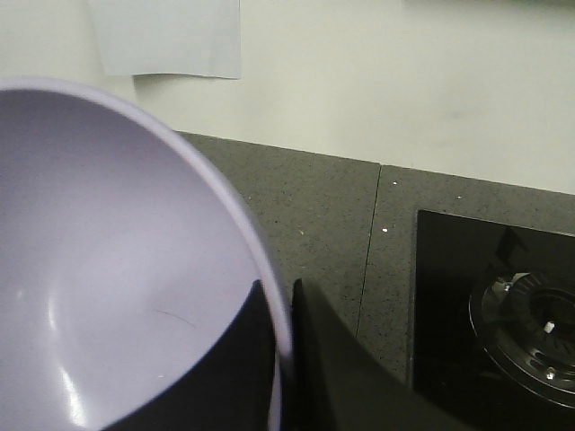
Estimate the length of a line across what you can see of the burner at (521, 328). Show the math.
Actual size: about 12.4 cm
Edge pixels: (521, 273), (521, 384)
Size in pixels = 384 - 273 = 111 px
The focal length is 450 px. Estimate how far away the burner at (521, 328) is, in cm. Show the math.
Depth = focal length * actual size / size in pixels = 450 * 12.4 / 111 = 50.3 cm
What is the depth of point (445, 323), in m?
0.494
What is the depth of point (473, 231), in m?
0.606
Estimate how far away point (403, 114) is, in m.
0.663
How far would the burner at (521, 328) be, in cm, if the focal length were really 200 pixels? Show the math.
Depth = focal length * actual size / size in pixels = 200 * 12.4 / 111 = 22.3 cm
